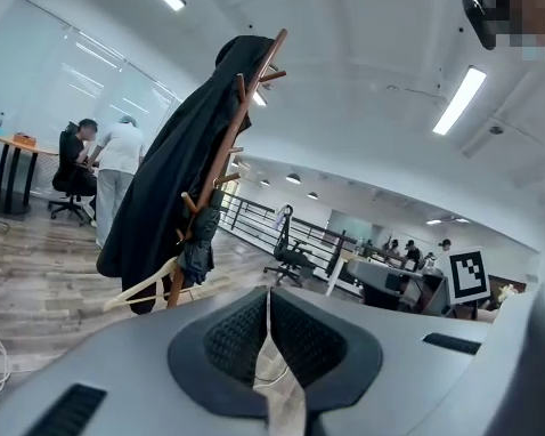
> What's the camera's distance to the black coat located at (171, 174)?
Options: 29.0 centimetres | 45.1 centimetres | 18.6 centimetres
45.1 centimetres
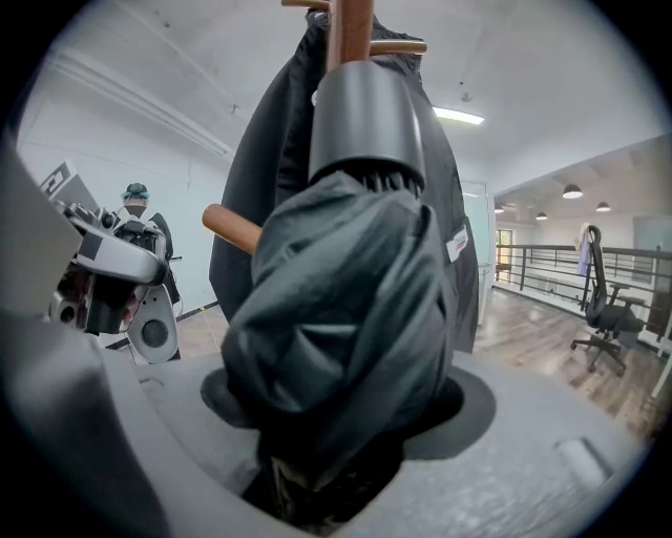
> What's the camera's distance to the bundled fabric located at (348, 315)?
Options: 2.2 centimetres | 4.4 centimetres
4.4 centimetres
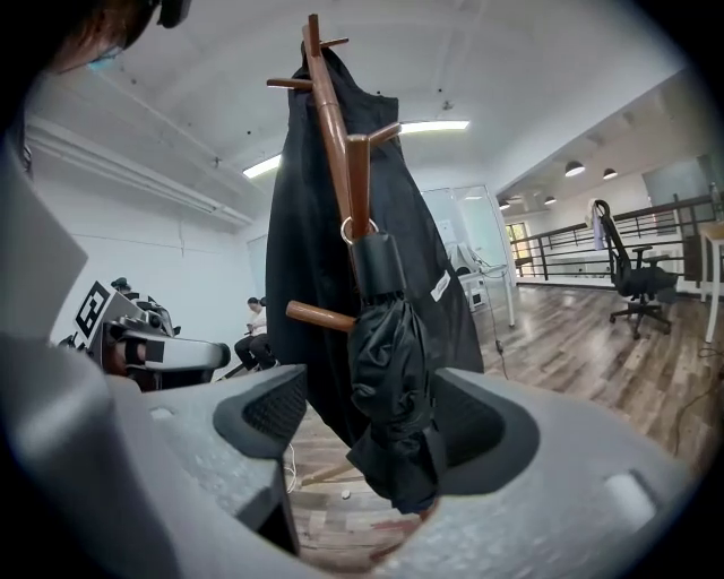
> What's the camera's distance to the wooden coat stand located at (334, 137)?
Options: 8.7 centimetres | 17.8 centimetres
17.8 centimetres
